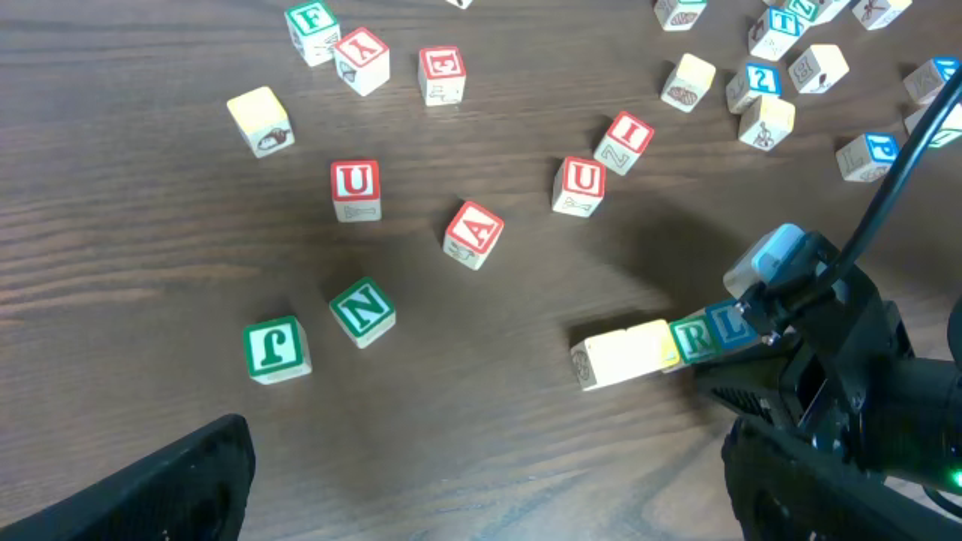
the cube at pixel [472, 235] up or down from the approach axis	down
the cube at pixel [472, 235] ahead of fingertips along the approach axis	0.222 meters
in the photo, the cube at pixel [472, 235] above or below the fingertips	above
